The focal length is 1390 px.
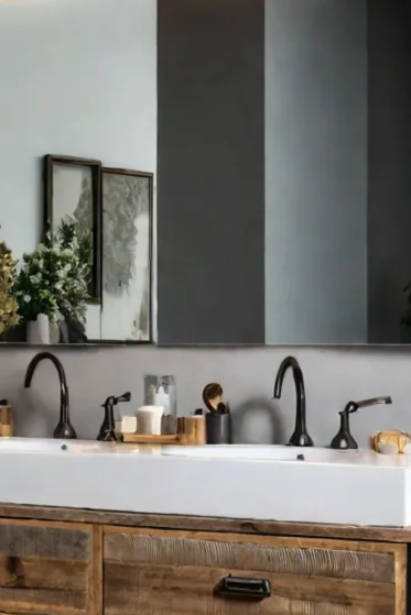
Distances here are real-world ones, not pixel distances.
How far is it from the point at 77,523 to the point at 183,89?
42.7 inches

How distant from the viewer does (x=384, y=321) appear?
307cm

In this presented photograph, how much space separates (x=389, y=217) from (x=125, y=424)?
76 centimetres

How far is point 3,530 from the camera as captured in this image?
9.23 ft

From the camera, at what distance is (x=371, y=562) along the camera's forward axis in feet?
8.25

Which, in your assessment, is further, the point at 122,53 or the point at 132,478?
the point at 122,53

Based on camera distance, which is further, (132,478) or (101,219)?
(101,219)

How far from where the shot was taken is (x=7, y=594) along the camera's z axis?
280 cm

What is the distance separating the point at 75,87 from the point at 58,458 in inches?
40.2

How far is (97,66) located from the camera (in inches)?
132

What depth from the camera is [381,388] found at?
3103 millimetres

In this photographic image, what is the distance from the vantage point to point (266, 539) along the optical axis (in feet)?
8.55

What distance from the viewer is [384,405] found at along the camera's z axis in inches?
122

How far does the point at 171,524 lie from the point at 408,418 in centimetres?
68

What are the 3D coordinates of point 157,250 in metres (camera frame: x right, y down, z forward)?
(-0.11, -0.13, 3.28)

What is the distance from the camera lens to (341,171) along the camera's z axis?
3111 mm

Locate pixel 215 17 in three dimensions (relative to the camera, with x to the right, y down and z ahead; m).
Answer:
(0.02, -0.67, 3.23)

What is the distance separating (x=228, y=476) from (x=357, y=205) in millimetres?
762

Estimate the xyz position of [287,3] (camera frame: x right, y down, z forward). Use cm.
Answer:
(18, -68, 317)

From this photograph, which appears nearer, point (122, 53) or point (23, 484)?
point (23, 484)

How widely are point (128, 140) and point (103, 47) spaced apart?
24cm
